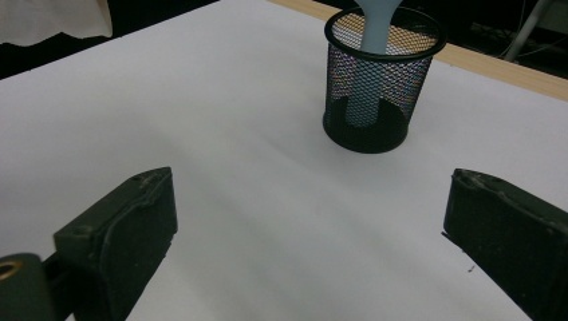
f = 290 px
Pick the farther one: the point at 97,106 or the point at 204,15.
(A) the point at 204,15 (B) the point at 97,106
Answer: (A) the point at 204,15
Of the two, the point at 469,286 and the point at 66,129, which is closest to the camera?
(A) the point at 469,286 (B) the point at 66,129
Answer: (A) the point at 469,286
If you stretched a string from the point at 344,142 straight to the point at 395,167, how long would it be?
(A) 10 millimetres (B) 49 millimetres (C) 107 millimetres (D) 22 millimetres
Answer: (B) 49 millimetres
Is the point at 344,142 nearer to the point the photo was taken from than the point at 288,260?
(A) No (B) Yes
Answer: (A) No
